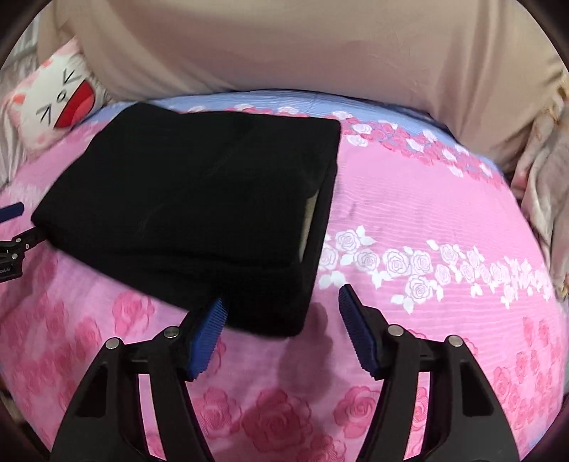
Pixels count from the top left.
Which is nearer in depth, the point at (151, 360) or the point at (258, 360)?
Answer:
point at (151, 360)
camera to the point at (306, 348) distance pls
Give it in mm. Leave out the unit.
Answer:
117
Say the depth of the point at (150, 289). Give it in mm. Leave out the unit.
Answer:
126
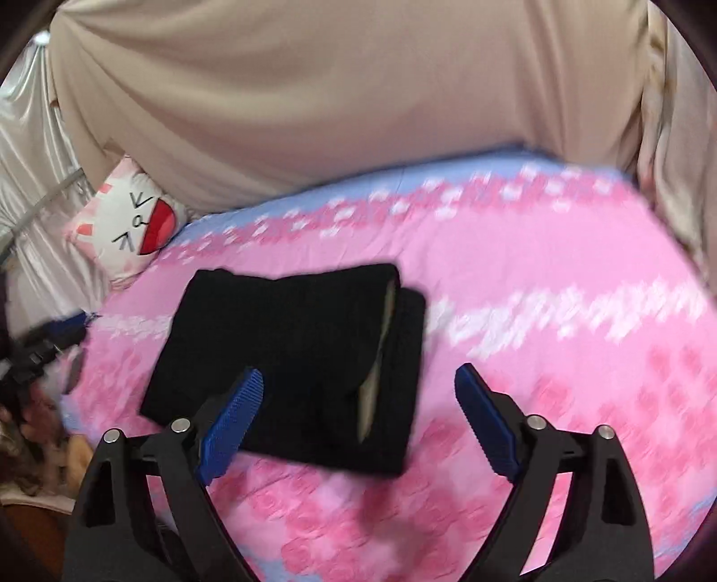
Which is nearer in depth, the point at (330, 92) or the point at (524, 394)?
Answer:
point at (524, 394)
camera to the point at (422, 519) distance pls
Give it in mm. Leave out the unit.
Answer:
140
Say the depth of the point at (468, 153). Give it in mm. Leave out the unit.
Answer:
464
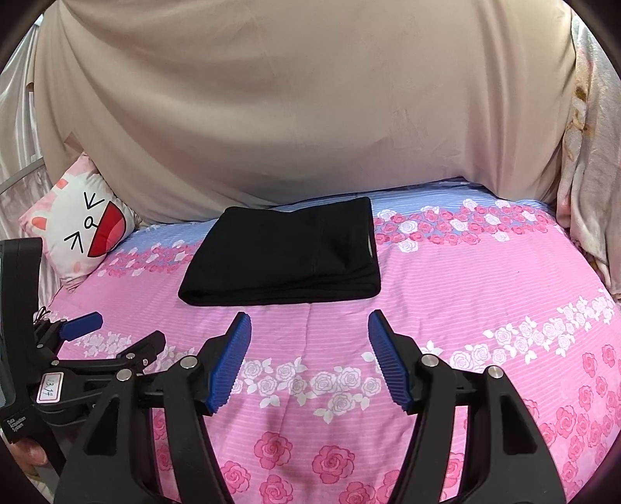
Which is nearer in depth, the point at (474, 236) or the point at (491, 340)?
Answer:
point at (491, 340)
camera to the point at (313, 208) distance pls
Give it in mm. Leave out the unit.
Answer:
425
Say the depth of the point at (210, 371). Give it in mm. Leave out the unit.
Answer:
74
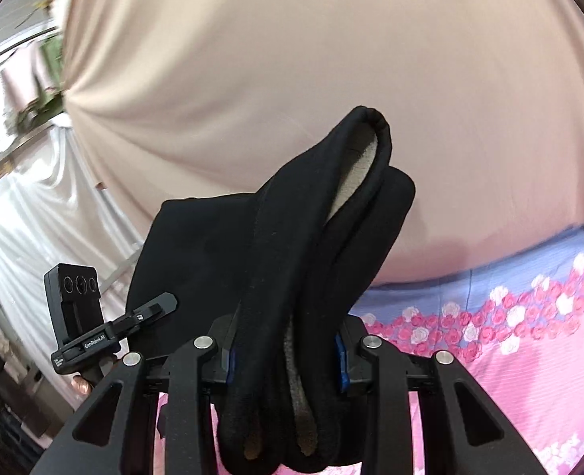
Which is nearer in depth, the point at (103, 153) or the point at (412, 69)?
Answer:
point at (412, 69)
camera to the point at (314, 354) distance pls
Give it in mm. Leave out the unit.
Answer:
79
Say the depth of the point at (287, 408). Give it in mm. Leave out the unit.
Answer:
71
